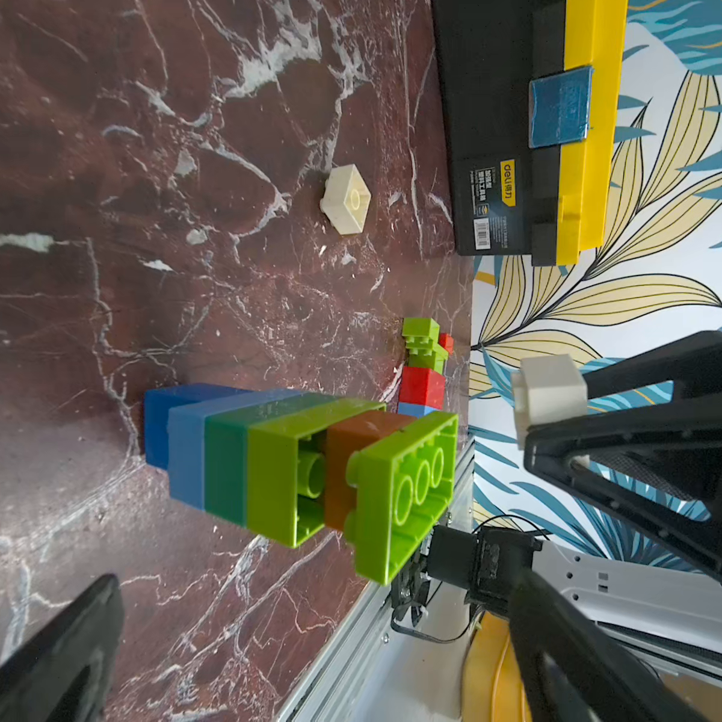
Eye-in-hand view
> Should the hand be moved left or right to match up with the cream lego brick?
Right.
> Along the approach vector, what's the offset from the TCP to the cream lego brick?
63 millimeters.
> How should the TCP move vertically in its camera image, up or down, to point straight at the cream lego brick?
Up.
